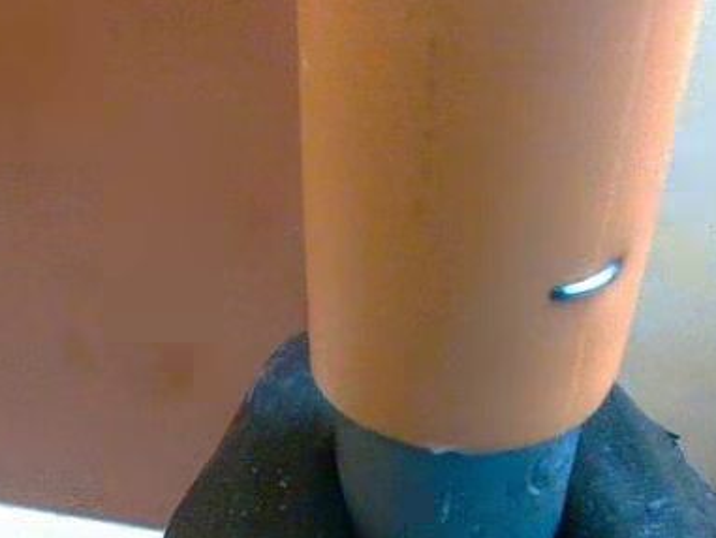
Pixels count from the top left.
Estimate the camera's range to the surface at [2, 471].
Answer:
~87.6 centimeters
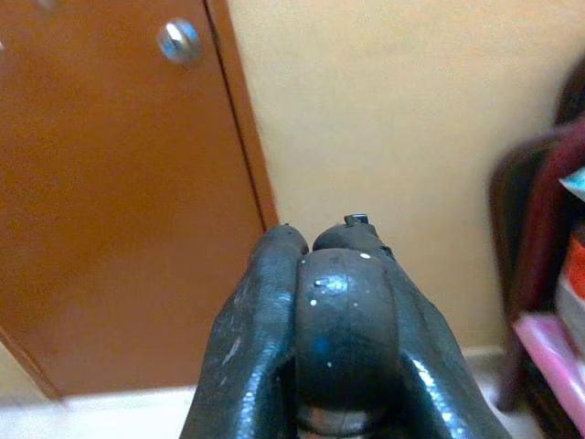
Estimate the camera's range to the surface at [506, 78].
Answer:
~58.2 centimeters
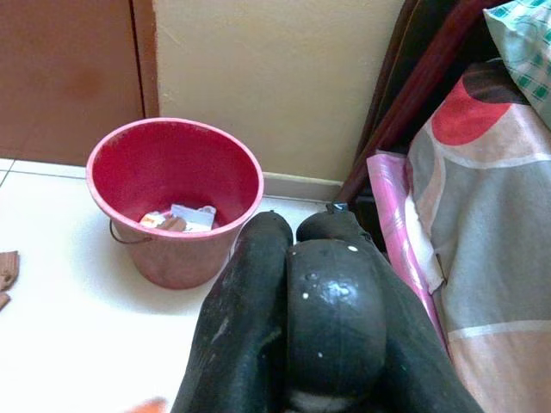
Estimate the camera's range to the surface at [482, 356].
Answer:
~40.4 centimeters
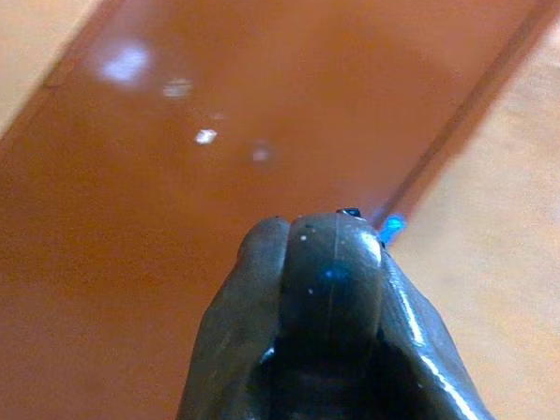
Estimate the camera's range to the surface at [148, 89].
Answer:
~82.7 centimeters
